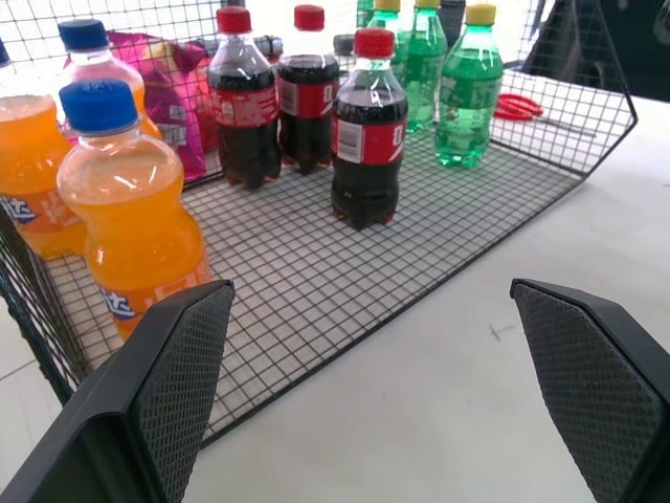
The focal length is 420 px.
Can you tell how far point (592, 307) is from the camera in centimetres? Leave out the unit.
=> 7.7
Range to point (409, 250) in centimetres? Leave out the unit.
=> 35.2
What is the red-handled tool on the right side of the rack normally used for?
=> Cutting things
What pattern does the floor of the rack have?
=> It has a grid of thin dark wires.
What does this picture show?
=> Two dark gripper fingers reach toward a black wire mesh rack holding bottles of orange, dark brown and green-tinted soft drinks, with a pink bag and red-handled scissors behind them.
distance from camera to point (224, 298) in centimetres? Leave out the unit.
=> 9.8
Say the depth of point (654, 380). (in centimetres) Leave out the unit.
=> 6.1
